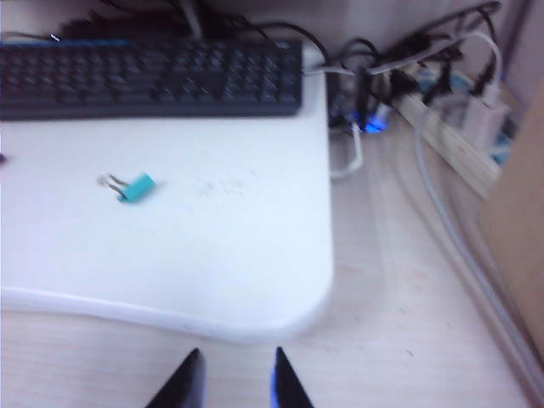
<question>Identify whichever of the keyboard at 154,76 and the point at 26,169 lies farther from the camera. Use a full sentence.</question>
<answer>Measured from the camera, the farther of the keyboard at 154,76 and the point at 26,169 is the keyboard at 154,76.</answer>
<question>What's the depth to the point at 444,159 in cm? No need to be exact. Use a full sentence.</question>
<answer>The distance between the lens and the point at 444,159 is 43 cm.</answer>
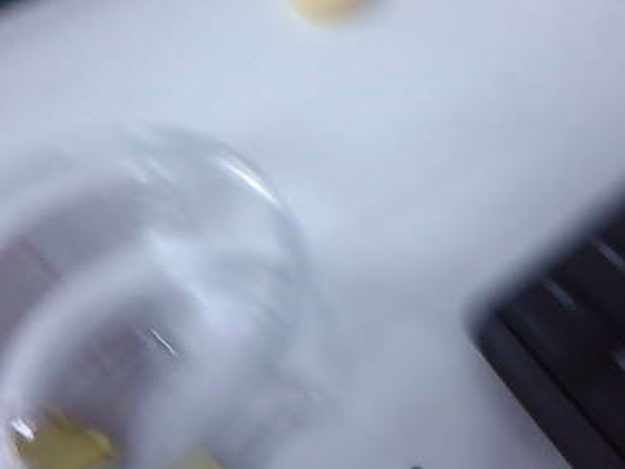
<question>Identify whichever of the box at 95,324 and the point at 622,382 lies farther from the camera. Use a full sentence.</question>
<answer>Measured from the camera, the farther of the box at 95,324 and the point at 622,382 is the box at 95,324.</answer>
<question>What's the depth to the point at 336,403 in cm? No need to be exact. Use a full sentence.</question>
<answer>The distance between the lens and the point at 336,403 is 22 cm.</answer>
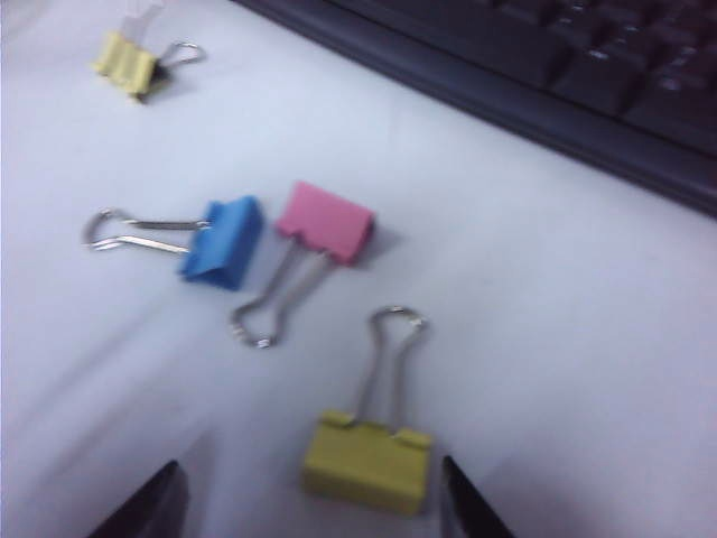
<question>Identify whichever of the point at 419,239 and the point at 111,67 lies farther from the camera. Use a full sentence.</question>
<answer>Measured from the camera, the farther of the point at 419,239 and the point at 111,67 is the point at 111,67.</answer>
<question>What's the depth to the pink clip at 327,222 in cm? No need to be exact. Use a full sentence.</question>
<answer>The distance between the lens and the pink clip at 327,222 is 14 cm.</answer>
